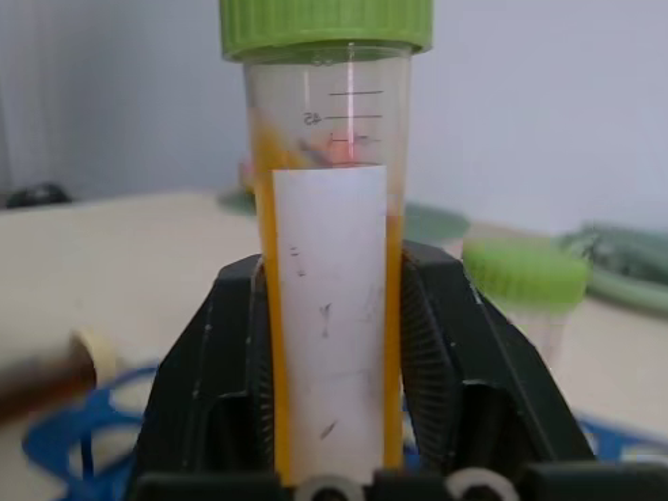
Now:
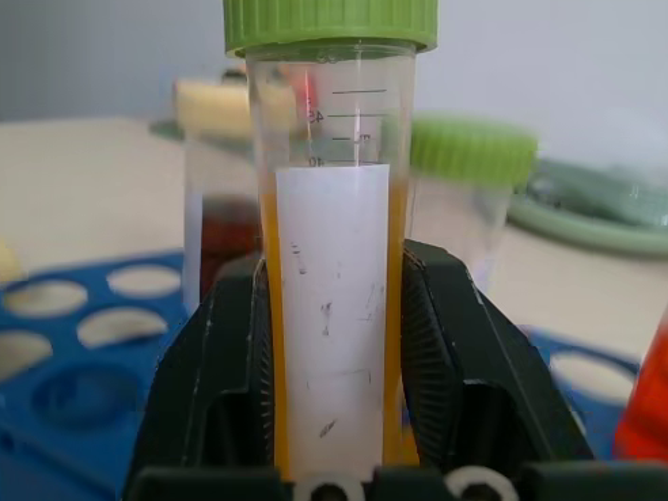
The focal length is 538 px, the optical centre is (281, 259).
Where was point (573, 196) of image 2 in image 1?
[642, 263]
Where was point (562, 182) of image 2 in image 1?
[630, 249]
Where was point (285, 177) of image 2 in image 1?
moved
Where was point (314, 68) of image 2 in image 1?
moved
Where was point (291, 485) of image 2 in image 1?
on the gripper
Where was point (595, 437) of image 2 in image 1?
out of view
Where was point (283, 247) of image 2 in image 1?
moved
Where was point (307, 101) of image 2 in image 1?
moved
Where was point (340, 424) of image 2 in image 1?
moved
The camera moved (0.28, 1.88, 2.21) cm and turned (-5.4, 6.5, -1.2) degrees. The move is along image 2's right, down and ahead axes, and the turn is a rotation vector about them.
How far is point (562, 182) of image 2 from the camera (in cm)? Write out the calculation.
In image 1: (630, 249)
Lens distortion: small
With the camera's turn undone = (630, 249) rotated by (5.4, -6.5, 1.2) degrees = (551, 207)
Disparity in y = 207 − 182 = 25 px
Pixels from centre = 207 − 259 = -52 px
Depth = (focal length × move down − pixels from centre × move ahead) ÷ disparity = (538 × 1.88 − (-52) × 2.21) ÷ 25 = (1011.44 − (-114.92)) ÷ 25 = 1126.36 ÷ 25 = 45.1 cm
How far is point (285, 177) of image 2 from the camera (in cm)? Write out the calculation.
In image 1: it moved, so can't triangulate
Estimated depth ≈ 8.4 cm
